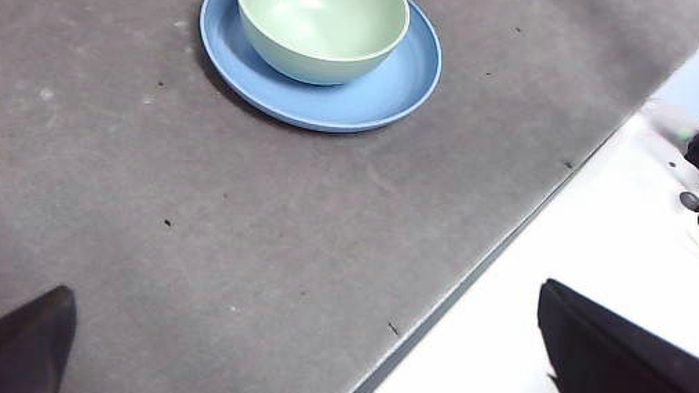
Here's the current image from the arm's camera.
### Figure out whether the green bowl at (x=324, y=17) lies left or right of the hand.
right

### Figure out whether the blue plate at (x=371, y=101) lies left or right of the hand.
right

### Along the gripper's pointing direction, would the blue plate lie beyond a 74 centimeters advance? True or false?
false

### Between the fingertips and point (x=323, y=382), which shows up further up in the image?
the fingertips

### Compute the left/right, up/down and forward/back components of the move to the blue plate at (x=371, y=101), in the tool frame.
right 4.8 centimeters / down 6.7 centimeters / forward 37.3 centimeters

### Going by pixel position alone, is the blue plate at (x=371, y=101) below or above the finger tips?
above

